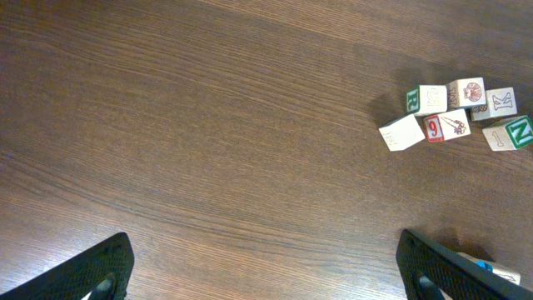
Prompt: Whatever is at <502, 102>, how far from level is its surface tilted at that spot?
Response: 1 deg.

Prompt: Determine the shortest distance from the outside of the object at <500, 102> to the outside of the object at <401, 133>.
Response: 0.079 meters.

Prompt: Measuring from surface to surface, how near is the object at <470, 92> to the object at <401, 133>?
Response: 0.049 meters.

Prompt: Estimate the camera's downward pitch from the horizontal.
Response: 87 deg.

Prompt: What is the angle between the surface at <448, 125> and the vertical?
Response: 90 deg.

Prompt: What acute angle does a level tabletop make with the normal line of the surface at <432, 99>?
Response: 89 deg.

